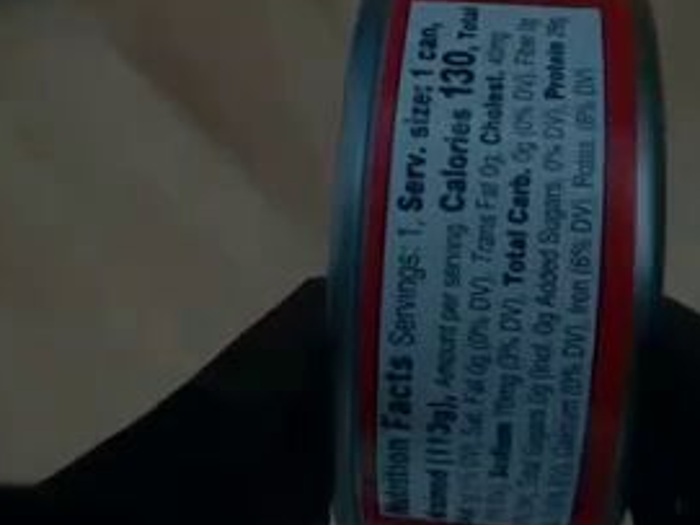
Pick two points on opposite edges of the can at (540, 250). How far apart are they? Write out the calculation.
Real size ≈ 3.2 cm
Edges: (331, 238), (661, 258)
Size in the image = √((661 - 331)² + (258 - 238)²) = 331 px
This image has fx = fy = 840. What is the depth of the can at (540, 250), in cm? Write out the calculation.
Depth = focal length · real size / size in the image = 840 · 3.2 / 331 = 8.1 cm
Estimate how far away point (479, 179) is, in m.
0.079
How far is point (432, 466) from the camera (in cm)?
8.3
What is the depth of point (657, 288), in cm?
8.0
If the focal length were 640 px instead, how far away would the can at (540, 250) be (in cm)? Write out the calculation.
Depth = focal length · real size / size in the image = 640 · 3.2 / 331 = 6.2 cm
